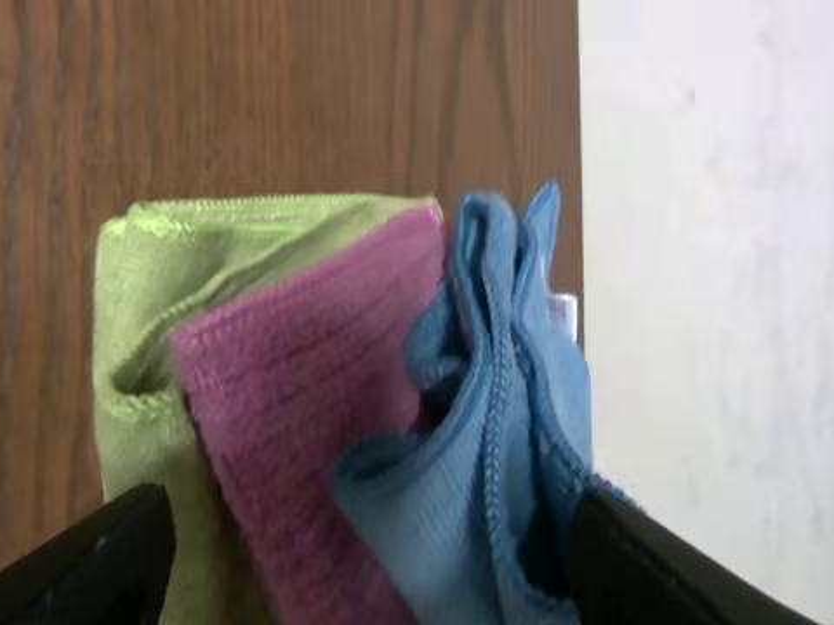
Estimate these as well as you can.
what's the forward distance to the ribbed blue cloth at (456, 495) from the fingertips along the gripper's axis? It's 1.1 inches.
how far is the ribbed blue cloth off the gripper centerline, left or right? 0.8 inches right.
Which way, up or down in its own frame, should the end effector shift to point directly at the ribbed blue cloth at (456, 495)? The gripper should go down.
